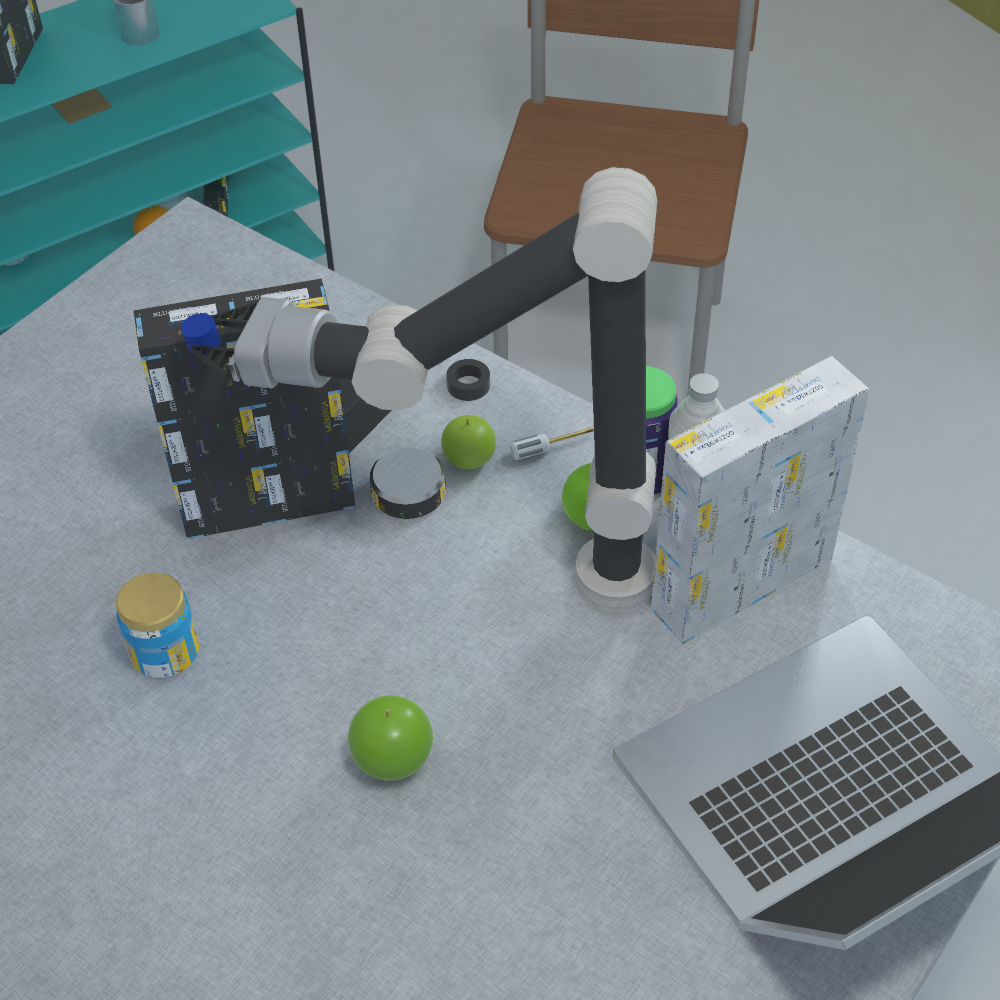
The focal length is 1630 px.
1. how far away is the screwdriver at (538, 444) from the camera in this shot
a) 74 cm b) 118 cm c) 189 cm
c) 189 cm
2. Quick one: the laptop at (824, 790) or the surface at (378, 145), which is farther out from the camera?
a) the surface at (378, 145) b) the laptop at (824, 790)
a) the surface at (378, 145)
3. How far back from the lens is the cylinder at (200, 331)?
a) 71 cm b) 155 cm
b) 155 cm
